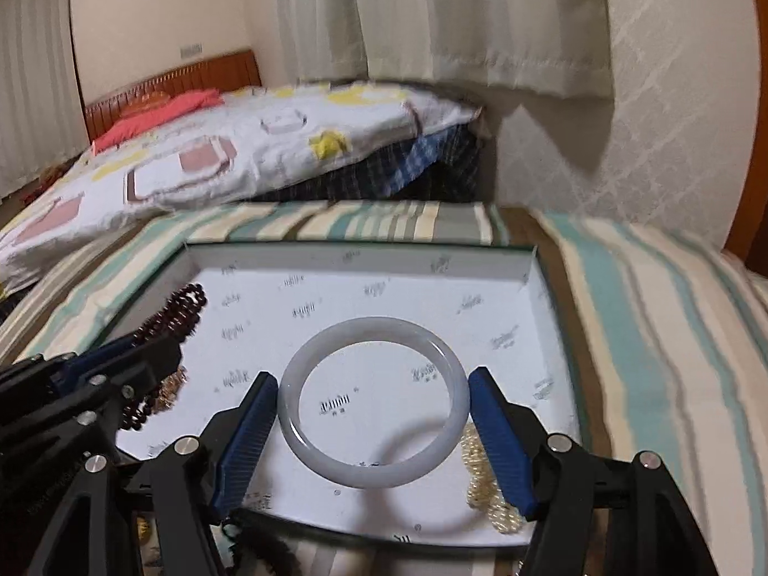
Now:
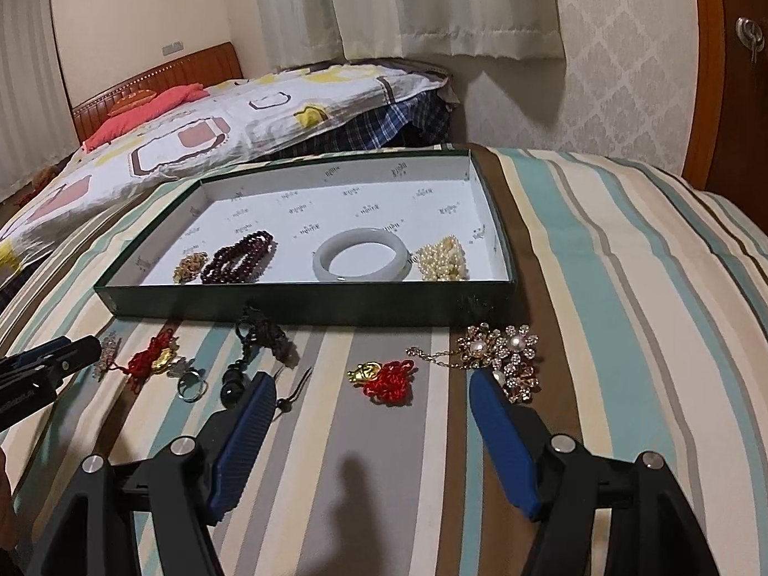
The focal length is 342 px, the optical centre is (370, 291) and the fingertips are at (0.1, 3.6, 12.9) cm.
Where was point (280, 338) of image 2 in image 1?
[278, 545]
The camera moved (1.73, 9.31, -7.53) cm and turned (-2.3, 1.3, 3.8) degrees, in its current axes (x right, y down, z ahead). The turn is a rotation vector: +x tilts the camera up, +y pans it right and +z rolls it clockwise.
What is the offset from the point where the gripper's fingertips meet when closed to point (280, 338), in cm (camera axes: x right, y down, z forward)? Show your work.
Same point in image 1: (278, 545)
Lens distortion: too large to triangulate
Estimated depth ≈ 19.3 cm
Right of the camera ≈ -5.3 cm
Down from the camera ≈ 2.7 cm
From the fingertips = (right, down, depth) - fingertips = (-5.3, 2.7, 19.3) - (0.1, 3.6, 12.9) = (-5.4, -0.9, 6.4) cm
Between the fingers? no
